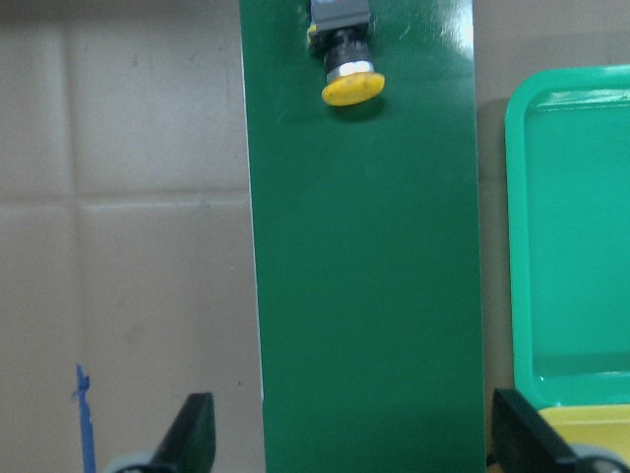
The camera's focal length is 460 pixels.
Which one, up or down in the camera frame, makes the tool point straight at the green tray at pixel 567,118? up
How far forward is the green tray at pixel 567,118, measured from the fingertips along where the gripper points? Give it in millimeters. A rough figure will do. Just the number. 210
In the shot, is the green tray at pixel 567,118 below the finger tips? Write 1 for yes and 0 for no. 0
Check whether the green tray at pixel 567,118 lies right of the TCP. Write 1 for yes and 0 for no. 1
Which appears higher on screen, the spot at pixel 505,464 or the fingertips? the fingertips
